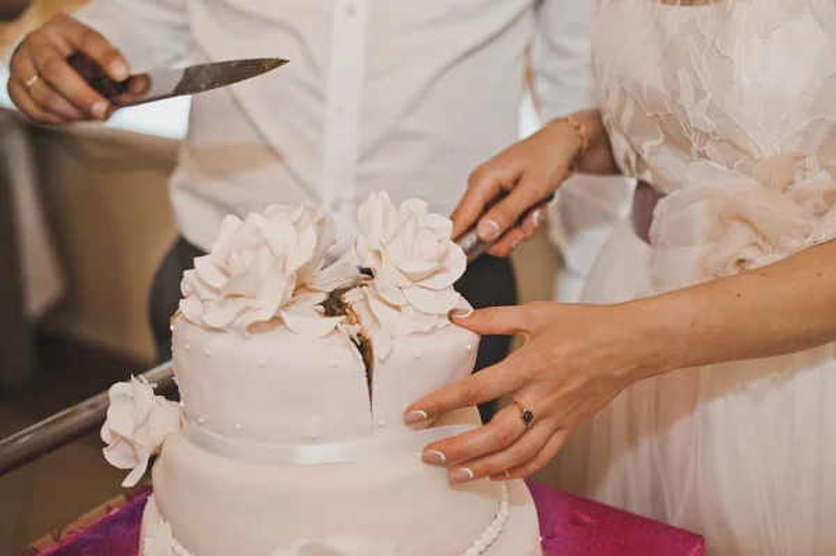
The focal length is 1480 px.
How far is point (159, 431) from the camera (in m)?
1.048
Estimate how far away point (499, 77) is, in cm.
156.8
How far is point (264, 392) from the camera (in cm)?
97.9
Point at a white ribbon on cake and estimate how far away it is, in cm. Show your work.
Location: (319, 450)
Endpoints: (186, 436), (473, 428)
Apparent size = √((473 - 186)² + (436 - 428)²) = 287 px
Real size ≈ 19.2 cm
Depth = focal length × real size / apparent size = 1480 × 19.2 / 287 = 99.0 cm
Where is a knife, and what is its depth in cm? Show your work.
Location: (170, 78)
Endpoints: (89, 84), (284, 62)
Apparent size = √((284 - 89)² + (84 - 62)²) = 196 px
Real size ≈ 16.3 cm
Depth = focal length × real size / apparent size = 1480 × 16.3 / 196 = 123.1 cm
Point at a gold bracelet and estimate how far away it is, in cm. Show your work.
Location: (581, 138)
Endpoints: (573, 116), (577, 170)
Apparent size = √((577 - 573)² + (170 - 116)²) = 54 px
Real size ≈ 5.0 cm
Depth = focal length × real size / apparent size = 1480 × 5.0 / 54 = 137.0 cm
